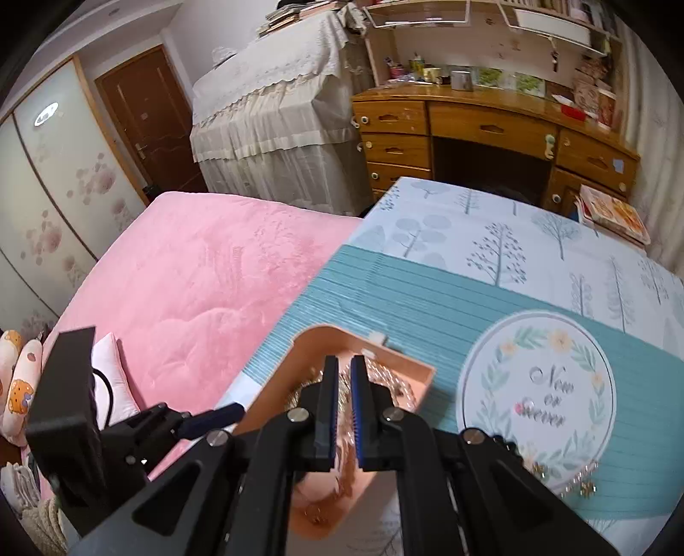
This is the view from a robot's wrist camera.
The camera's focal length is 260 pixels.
For the round lid located at 534,375 versus the spot at pixel 308,261, the deeper object is the spot at pixel 308,261.
When the box located at 308,355 and the spot at pixel 410,400 are compared by camera distance, the farther is the box located at 308,355.
The distance from the camera to the spot at pixel 502,112 is 23.4 inches.
Measured point to point, the spot at pixel 410,400 and the spot at pixel 491,249 are 9.1 inches apart.
Of the spot at pixel 227,355 and the spot at pixel 236,105, the one sitting further away is the spot at pixel 236,105.
The distance between the lens and the spot at pixel 491,249 is 12.4 inches.
The vector from the round lid located at 534,375 to the box located at 308,355 has a length of 9.4 inches.
